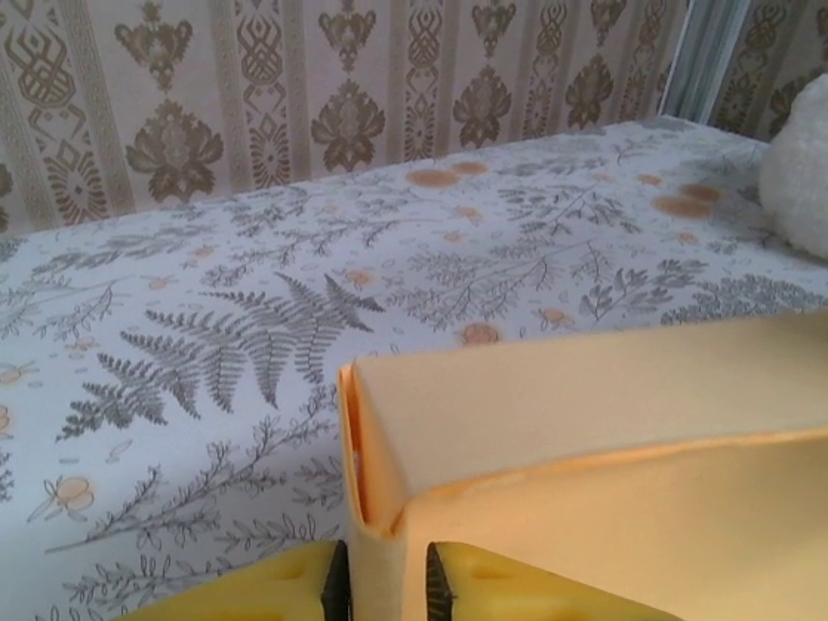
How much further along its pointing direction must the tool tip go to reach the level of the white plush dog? 27.6 cm
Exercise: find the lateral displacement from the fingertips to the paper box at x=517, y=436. 1.8 cm to the right
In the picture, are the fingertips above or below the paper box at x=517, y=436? below
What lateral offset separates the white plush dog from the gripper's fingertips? 24.4 cm to the right
